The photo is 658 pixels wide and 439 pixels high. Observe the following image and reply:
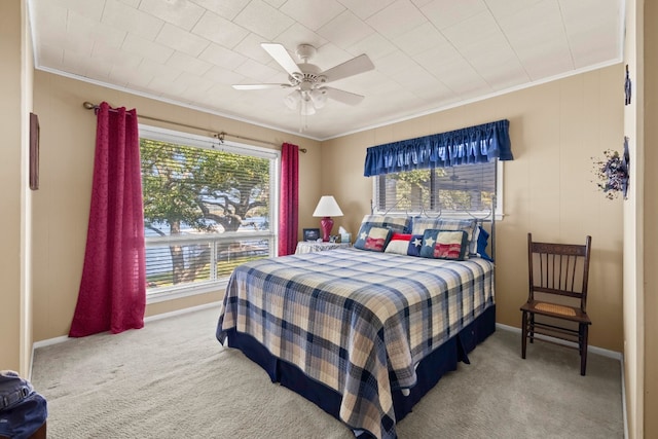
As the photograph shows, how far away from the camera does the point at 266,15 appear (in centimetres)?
202

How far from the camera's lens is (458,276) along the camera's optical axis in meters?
2.45

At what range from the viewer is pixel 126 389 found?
212 cm

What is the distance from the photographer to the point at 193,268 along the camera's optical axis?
388cm

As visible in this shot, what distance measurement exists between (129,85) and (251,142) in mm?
1560

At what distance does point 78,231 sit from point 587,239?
15.5ft

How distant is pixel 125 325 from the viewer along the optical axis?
315 centimetres

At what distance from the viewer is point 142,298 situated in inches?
128

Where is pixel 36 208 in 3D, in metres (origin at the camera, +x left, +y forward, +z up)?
(2.67, 2.72, 0.10)

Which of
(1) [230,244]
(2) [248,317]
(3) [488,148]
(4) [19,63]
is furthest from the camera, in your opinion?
(1) [230,244]

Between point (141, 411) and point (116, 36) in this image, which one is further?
point (116, 36)

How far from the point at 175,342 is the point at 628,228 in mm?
3572

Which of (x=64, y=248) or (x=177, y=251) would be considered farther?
(x=177, y=251)

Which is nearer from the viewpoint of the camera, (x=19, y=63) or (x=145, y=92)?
(x=19, y=63)

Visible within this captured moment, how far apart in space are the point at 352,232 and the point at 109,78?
11.6ft

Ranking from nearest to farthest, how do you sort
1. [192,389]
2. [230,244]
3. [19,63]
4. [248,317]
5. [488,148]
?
[19,63] → [192,389] → [248,317] → [488,148] → [230,244]

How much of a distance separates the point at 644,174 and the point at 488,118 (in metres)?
2.56

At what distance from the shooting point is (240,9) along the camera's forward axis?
1.97 m

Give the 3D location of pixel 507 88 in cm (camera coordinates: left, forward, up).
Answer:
(-189, 317, 139)

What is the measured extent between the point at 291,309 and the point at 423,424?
1053 millimetres

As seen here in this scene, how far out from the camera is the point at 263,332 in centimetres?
233

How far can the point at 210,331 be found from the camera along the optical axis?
3166mm

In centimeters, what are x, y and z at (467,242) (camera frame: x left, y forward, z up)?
(-138, 298, -23)
